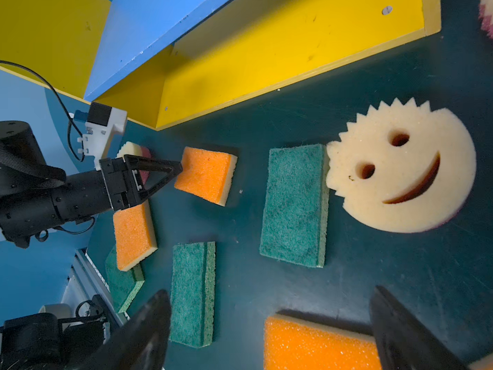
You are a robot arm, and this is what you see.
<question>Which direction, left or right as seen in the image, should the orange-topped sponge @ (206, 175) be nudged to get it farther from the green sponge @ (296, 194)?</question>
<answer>Left.</answer>
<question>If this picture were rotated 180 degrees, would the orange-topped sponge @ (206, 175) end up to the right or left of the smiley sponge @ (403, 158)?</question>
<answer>Right.</answer>
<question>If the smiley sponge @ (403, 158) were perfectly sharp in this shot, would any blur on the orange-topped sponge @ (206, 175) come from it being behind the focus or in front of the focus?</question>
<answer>Behind the focus.</answer>
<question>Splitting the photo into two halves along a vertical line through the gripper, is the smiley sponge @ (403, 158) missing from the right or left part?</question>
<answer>Left.</answer>
